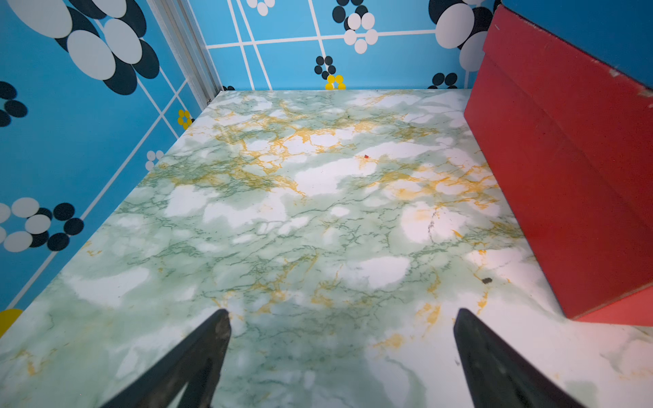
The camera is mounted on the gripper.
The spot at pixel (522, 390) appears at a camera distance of 6.1 cm.
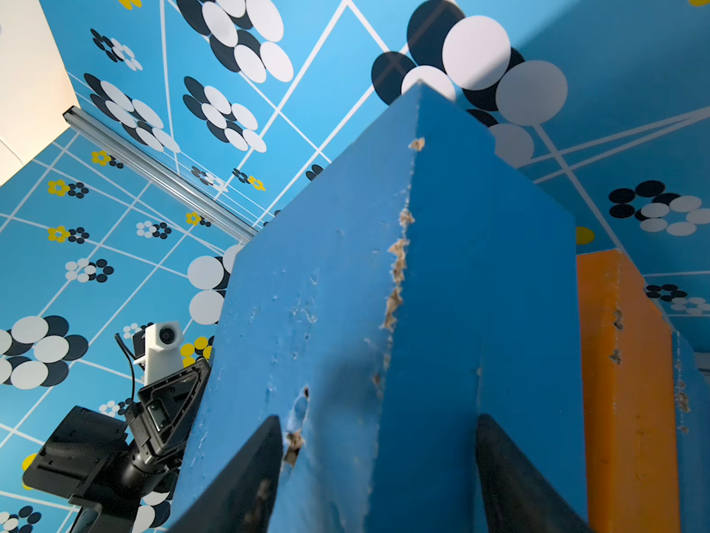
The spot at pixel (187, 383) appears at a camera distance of 34.9 cm.
